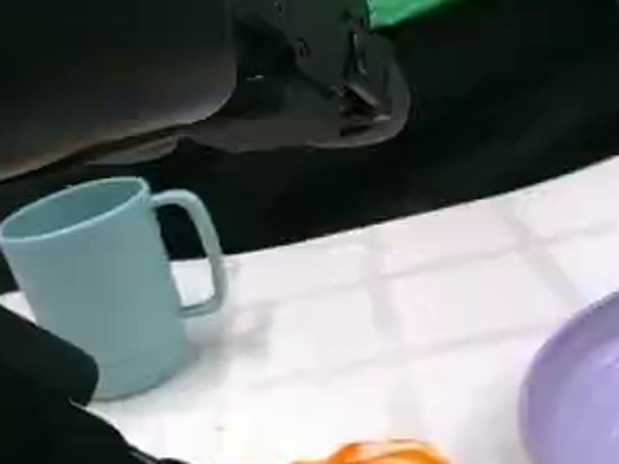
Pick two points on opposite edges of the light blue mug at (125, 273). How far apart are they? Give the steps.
Real size ≈ 11.5 cm
Endpoints: (80, 183), (175, 372)
Size in the image = √((175 − 80)² + (372 − 183)²) = 212 px
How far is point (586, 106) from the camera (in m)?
0.714
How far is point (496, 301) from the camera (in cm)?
42.0
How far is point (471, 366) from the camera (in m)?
0.373
